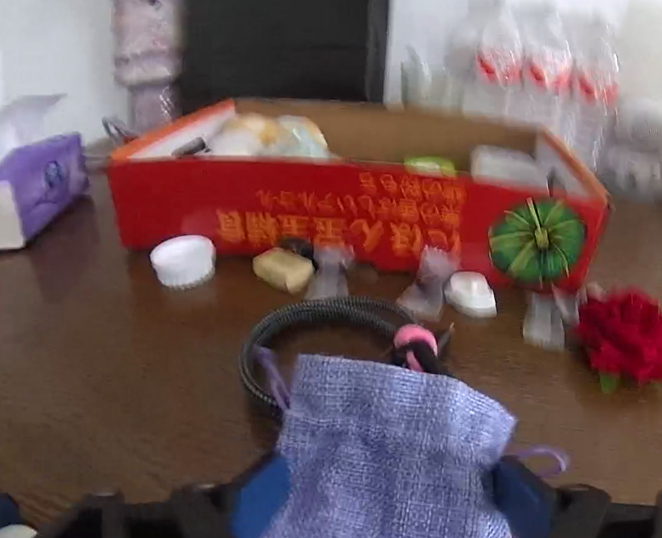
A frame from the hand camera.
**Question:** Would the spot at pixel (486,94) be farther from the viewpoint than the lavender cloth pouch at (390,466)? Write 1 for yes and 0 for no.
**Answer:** 1

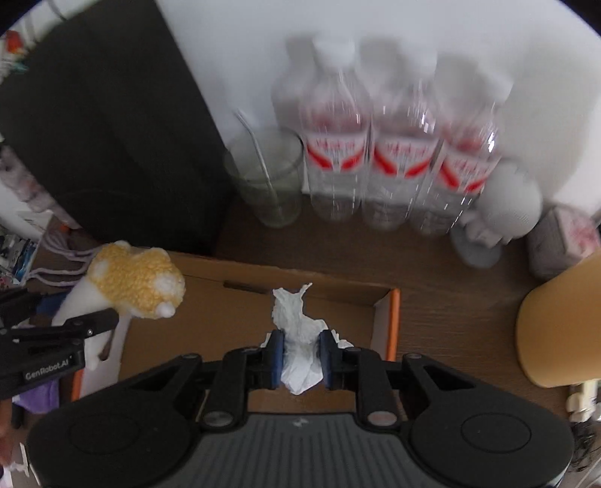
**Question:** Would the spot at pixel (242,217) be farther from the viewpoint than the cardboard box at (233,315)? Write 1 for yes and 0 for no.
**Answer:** 1

